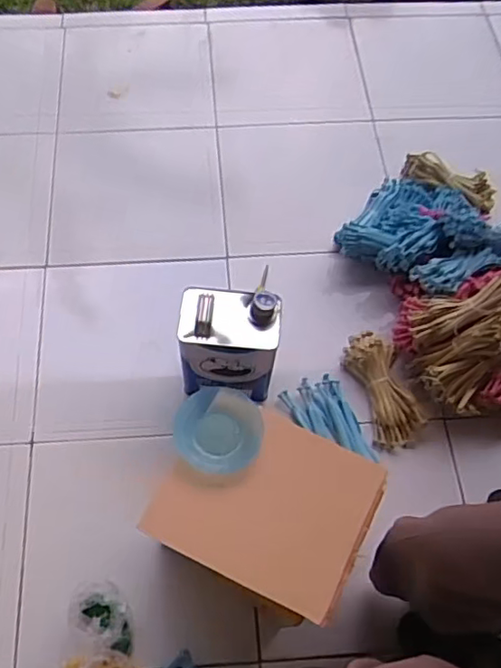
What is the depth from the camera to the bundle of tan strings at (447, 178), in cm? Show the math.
Edge pixels: (405, 158), (494, 197)
Real size across the view ≈ 21.8 cm
Size in pixels = √((494 − 405)² + (197 − 158)²) = 97 px
Focal length ≈ 590 px
Depth = focal length × real size ÷ size in pixels = 590 × 21.8 ÷ 97 = 132.6 cm
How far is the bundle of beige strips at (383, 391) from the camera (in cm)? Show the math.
Edge pixels: (358, 334), (407, 446)
Real size across the view ≈ 23.6 cm
Size in pixels = √((407 − 358)² + (446 − 334)²) = 122 px
Depth = focal length × real size ÷ size in pixels = 590 × 23.6 ÷ 122 = 114.1 cm
